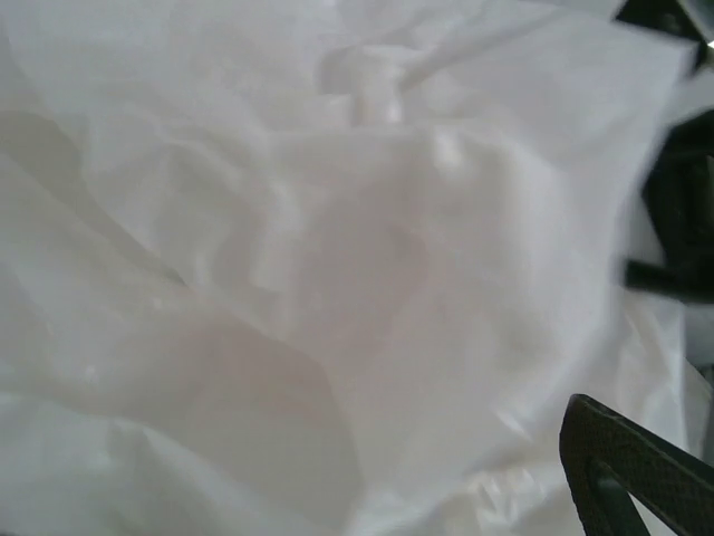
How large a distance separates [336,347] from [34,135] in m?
0.223

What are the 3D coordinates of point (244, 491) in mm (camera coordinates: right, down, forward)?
(-54, 107, 210)

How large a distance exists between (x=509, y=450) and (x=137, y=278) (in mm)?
245

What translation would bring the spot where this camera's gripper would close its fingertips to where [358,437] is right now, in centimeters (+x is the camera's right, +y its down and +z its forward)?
(0.0, 6.2, 15.3)

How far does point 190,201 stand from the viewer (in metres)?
0.282

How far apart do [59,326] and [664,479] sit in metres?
0.243

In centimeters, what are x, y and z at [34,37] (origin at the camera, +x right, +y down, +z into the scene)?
(-22.2, -16.0, 29.9)

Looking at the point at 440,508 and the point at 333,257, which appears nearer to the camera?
the point at 440,508

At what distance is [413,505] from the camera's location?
23.9 centimetres

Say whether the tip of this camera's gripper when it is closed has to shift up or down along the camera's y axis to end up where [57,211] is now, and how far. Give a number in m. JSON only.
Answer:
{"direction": "up", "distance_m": 0.066}

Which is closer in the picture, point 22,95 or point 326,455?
point 326,455

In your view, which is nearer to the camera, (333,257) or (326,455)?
(326,455)

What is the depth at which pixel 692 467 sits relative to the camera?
0.063 meters

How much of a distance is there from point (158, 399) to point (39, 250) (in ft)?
0.334

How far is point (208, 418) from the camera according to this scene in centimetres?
22.2

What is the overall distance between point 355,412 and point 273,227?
127 mm

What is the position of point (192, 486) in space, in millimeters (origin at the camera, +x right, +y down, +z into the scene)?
(-76, 100, 201)

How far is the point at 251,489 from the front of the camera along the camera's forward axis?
212mm

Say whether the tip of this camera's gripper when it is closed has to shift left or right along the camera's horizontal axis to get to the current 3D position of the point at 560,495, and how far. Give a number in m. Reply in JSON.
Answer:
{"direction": "right", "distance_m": 0.131}

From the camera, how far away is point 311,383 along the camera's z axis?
0.254 metres

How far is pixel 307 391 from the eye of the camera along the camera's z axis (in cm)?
25.1

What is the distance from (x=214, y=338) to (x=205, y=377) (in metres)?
0.023

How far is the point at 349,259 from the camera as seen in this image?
0.296 metres

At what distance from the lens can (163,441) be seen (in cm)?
20.7

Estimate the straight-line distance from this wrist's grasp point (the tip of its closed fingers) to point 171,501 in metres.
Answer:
0.149
